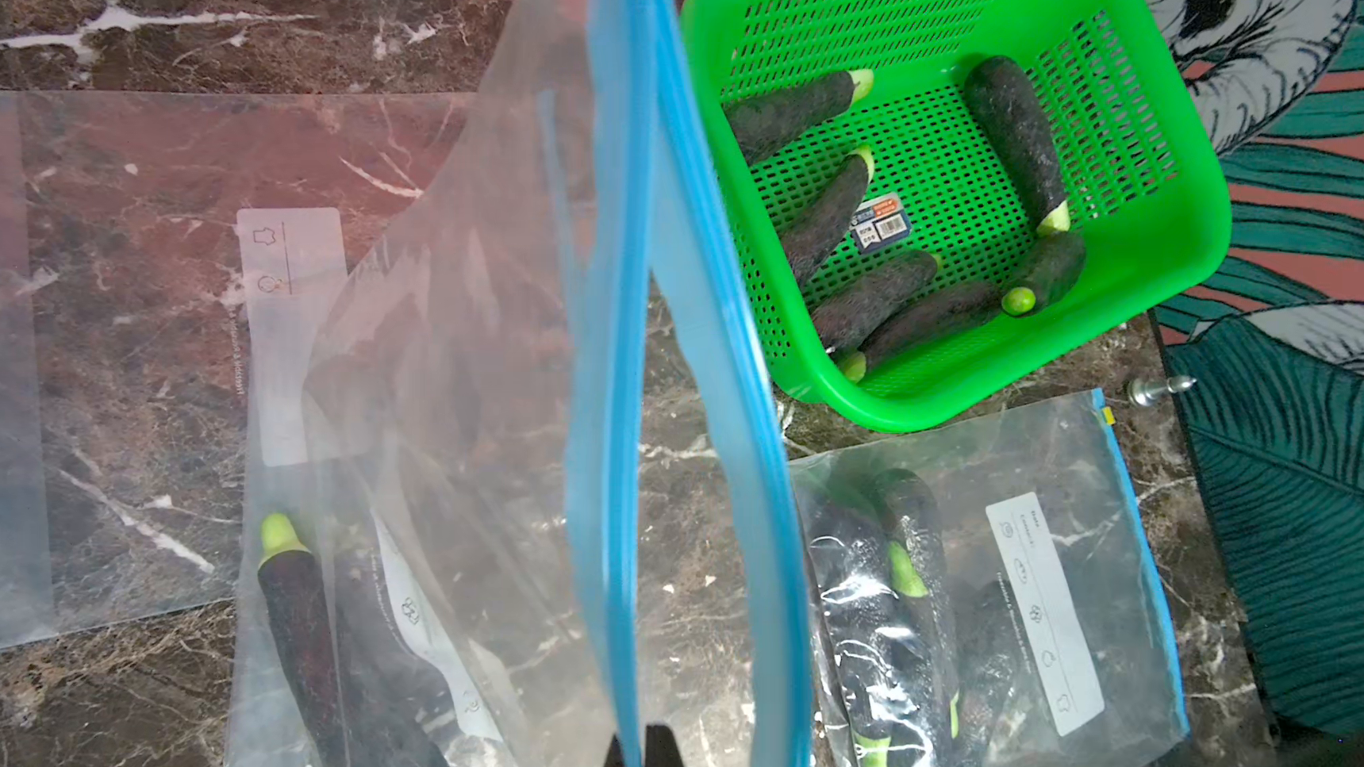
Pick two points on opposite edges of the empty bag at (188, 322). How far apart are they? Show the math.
Real size ~ 26.8 cm
Opposite edges: (186, 608), (190, 95)
Apparent size = sqrt((190 - 186)**2 + (608 - 95)**2) = 513 px
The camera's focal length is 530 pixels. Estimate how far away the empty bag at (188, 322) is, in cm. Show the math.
Depth = focal length * real size / apparent size = 530 * 26.8 / 513 = 27.7 cm
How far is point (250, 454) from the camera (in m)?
0.29
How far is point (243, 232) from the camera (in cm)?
30.1
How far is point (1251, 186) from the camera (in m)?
0.47
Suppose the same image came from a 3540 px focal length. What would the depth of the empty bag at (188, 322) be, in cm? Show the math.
Depth = focal length * real size / apparent size = 3540 * 26.8 / 513 = 184.9 cm
